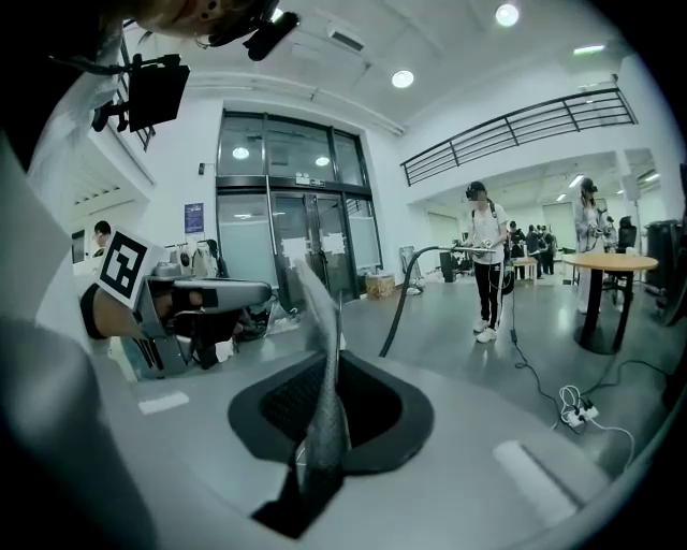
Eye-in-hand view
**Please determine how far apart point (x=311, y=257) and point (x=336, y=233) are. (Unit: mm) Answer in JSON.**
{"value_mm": 801}

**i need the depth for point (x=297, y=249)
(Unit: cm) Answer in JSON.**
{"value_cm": 310.1}

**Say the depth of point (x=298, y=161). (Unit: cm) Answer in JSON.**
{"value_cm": 318.2}

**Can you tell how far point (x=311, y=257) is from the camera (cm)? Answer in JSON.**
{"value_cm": 324.9}

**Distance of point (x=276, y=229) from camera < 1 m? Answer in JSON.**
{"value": false}

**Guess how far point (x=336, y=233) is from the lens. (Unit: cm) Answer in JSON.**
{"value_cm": 355.2}

